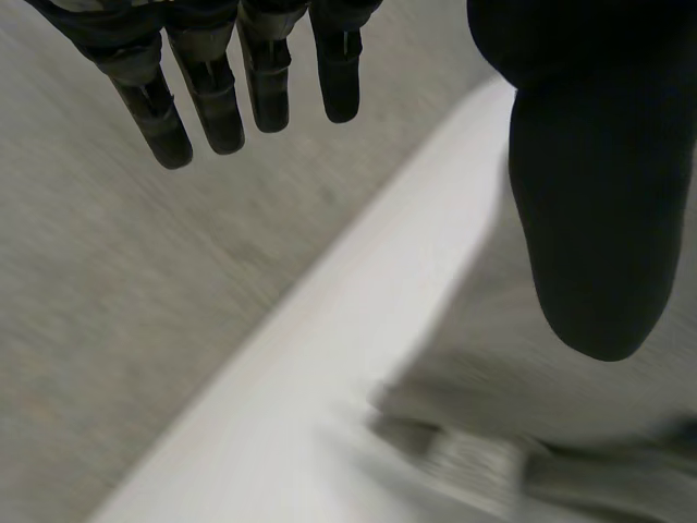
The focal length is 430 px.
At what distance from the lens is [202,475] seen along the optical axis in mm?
469

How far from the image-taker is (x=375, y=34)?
0.83 meters

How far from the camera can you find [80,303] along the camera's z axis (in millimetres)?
579

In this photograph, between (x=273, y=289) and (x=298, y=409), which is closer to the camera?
(x=298, y=409)

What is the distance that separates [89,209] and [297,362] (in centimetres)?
36.1

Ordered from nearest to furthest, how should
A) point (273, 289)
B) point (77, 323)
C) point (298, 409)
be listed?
point (298, 409) < point (77, 323) < point (273, 289)

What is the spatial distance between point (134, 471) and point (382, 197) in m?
0.59

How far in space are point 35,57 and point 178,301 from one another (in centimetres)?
37.7

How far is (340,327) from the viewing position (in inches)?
21.09

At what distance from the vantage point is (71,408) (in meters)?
0.57

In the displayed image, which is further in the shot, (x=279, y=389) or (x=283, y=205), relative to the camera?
(x=283, y=205)

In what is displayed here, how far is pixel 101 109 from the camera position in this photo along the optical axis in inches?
23.68

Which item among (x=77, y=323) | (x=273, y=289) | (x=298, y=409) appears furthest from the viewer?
(x=273, y=289)

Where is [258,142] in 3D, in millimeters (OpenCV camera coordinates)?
(-151, -204, 709)

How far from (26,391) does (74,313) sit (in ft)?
0.36

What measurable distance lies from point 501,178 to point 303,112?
1.224 ft

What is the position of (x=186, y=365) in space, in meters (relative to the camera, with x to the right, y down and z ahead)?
(-0.245, 0.152, 0.643)

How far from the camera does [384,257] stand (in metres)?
0.60

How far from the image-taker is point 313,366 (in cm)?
50.3

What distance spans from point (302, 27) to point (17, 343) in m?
0.66

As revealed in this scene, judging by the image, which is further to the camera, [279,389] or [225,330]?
[225,330]

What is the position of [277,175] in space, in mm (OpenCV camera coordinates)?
(-122, -151, 723)

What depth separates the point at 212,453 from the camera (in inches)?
19.36
